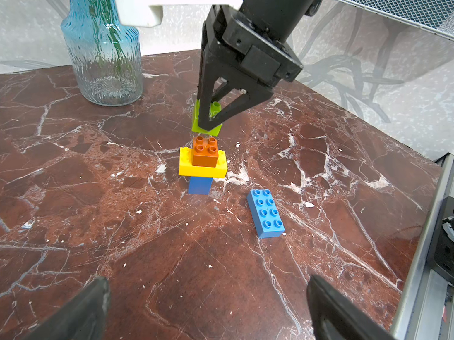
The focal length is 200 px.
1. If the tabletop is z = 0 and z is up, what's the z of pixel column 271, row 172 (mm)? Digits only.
0
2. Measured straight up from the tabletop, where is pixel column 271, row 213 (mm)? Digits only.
21
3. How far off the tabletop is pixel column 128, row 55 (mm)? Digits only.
84
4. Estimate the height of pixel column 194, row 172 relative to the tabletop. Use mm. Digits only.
47
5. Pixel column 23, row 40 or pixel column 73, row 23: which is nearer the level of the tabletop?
pixel column 23, row 40
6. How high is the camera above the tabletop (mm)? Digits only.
243
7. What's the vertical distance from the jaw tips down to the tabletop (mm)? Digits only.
140
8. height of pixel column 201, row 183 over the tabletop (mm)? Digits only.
24
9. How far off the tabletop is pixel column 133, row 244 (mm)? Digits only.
0
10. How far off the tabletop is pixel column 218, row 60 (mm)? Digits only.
185
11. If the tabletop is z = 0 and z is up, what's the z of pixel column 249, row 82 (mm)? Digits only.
173
